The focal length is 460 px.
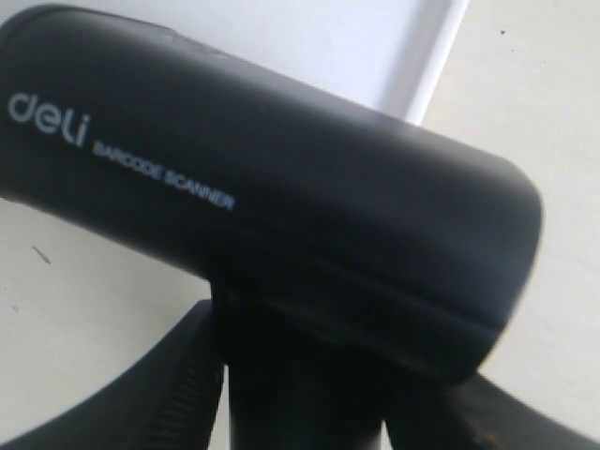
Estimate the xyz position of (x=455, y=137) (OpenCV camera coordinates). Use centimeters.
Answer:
(6.6, -3.0, 19.6)

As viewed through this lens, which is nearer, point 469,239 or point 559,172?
point 469,239

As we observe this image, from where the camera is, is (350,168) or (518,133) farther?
(518,133)

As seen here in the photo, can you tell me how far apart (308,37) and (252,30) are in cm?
2.7

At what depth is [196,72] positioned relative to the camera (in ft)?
0.263

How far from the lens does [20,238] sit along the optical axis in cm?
24.9

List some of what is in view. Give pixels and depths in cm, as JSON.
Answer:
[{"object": "scanner", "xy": [282, 187], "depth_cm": 7.3}, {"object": "tray", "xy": [375, 48], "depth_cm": 20.0}]

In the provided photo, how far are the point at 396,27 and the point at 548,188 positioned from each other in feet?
0.300

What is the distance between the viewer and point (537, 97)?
18.9cm

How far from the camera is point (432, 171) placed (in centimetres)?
7.7

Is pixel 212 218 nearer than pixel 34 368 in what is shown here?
Yes

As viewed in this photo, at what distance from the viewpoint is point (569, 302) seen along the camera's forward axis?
0.615ft

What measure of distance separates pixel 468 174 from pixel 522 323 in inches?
5.53

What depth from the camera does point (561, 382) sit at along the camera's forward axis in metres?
0.188

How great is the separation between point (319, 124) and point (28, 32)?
5.2 centimetres

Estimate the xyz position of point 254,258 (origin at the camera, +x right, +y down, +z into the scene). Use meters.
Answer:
(-0.007, 0.008, 0.076)

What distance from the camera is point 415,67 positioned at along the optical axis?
0.196 meters

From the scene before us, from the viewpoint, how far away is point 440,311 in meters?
0.073
